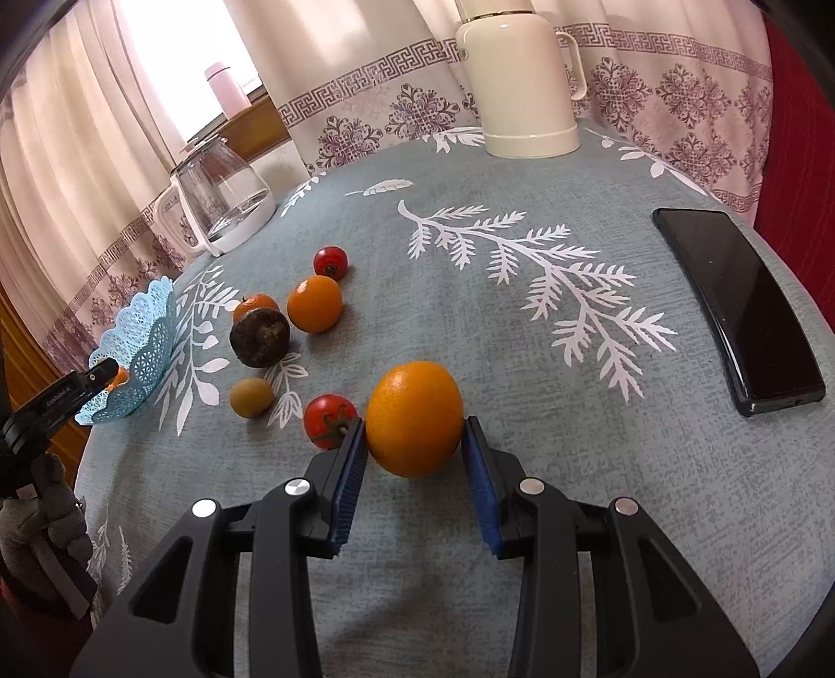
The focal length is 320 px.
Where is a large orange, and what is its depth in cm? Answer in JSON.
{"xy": [416, 408], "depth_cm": 10.5}
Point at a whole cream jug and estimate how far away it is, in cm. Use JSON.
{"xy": [535, 102], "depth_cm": 26.1}
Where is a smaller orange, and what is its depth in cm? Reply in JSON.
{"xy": [314, 304], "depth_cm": 20.0}
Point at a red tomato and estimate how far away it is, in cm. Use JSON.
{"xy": [329, 415], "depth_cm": 14.1}
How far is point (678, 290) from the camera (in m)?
0.136
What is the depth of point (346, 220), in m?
0.323
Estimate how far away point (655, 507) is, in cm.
8.2
